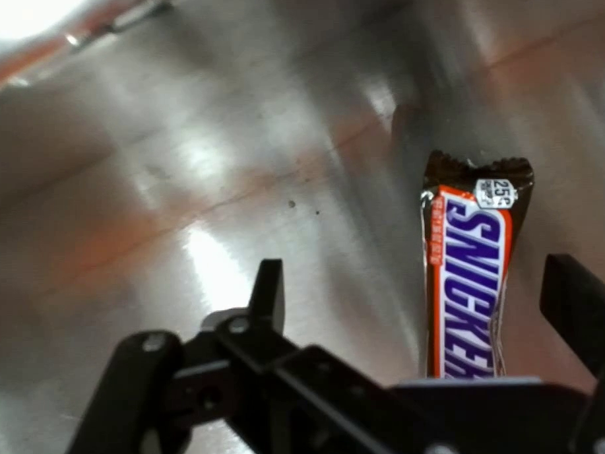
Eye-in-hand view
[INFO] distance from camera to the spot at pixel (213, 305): 203 mm.
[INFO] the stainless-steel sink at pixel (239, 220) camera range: 196 mm.
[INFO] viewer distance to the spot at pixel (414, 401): 90 mm.
